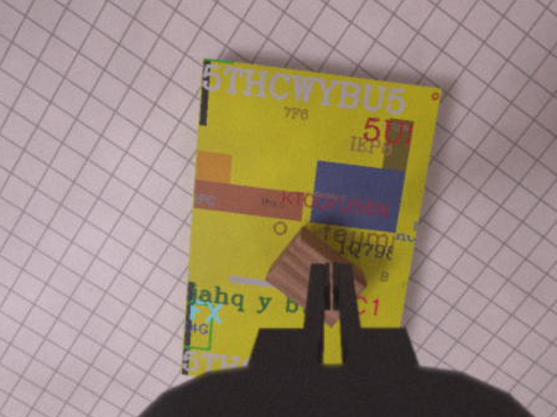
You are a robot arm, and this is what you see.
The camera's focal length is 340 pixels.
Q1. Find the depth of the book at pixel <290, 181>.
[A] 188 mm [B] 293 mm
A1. A

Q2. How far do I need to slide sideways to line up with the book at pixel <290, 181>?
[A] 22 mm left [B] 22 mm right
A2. A

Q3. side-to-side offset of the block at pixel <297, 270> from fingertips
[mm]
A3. 17 mm left

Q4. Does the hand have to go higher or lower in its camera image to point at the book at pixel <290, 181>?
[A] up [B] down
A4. A

